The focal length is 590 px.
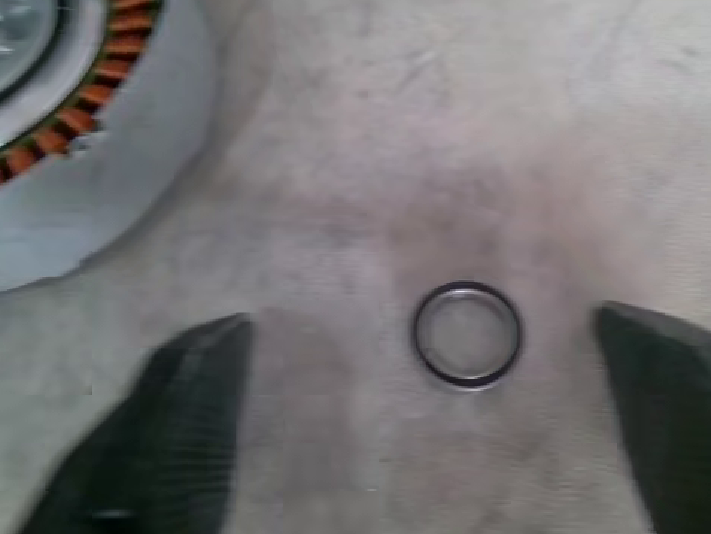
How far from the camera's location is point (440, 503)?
10.1cm

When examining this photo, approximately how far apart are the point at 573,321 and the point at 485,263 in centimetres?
2.0

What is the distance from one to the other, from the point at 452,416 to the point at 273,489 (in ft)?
0.112

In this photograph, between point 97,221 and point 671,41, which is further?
point 671,41

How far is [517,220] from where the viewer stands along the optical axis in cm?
12.0

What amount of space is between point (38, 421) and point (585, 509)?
100 mm

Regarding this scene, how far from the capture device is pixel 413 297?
0.378 ft

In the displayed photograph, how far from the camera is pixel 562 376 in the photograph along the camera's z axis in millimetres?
106

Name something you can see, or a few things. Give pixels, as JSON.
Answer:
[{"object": "small dark ring", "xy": [468, 333]}]

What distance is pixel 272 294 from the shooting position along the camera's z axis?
11.8 cm

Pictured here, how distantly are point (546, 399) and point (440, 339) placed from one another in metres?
0.022

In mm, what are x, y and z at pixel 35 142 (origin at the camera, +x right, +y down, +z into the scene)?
(-58, -22, 108)

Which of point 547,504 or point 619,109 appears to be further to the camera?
point 619,109

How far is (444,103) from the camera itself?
13.3cm

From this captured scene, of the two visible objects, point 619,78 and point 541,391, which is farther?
point 619,78

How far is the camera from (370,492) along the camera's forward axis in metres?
0.102

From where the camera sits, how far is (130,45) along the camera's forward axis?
115 mm

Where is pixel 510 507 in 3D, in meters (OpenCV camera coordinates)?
(0.026, 0.041, 0.099)
